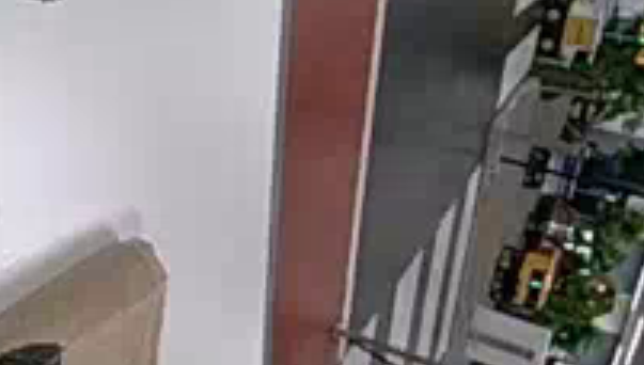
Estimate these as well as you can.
pixel column 584, row 75 depth (from camera) = 28.8 ft
viewer distance to pixel column 376, row 72 = 11.1 ft
pixel column 328, row 110 camera distance = 9.6 ft
